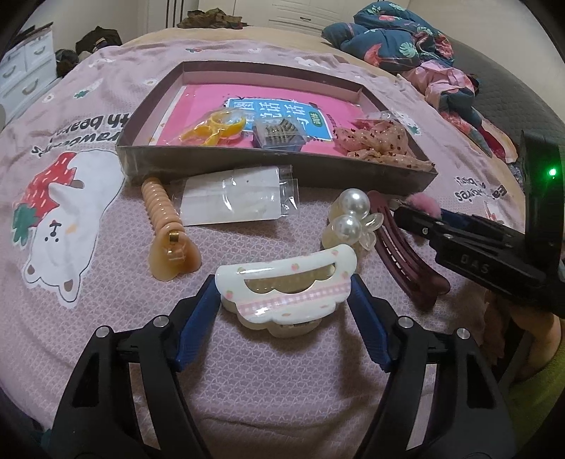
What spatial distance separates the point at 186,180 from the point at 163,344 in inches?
4.65

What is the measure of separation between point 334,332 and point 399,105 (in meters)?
0.485

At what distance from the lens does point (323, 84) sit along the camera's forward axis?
303 millimetres

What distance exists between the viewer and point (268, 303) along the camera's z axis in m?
0.097

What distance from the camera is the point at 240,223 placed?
14.5 centimetres

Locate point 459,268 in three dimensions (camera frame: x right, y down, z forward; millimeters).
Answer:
(109, 26, 98)

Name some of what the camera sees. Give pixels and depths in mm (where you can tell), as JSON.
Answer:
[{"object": "hairpin case", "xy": [279, 132], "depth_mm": 188}, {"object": "clear packet", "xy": [240, 200]}, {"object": "dotted bow", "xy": [381, 145], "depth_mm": 213}, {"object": "yellow clip", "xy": [215, 129], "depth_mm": 178}, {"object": "pearl clip", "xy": [350, 221], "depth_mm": 133}, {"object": "maroon clip", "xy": [406, 254], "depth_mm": 156}]

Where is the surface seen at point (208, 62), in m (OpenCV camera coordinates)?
(-0.110, -0.244, 0.246)

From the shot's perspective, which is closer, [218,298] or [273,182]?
[218,298]

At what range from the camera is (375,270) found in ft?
0.484

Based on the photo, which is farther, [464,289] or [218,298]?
[464,289]

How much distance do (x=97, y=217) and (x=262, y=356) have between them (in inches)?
5.92

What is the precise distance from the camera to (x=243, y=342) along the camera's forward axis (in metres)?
0.102

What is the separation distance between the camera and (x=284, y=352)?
104 millimetres

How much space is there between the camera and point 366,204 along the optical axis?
5.60 inches

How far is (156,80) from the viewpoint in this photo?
0.249 metres

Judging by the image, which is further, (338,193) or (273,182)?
(338,193)

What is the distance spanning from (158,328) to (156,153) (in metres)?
0.116
